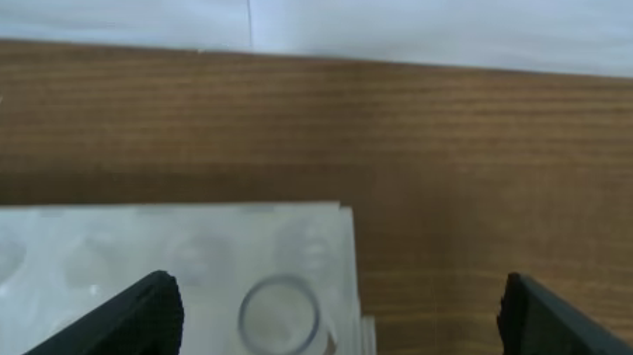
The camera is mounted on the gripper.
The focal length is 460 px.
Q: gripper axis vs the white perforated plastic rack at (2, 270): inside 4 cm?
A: no
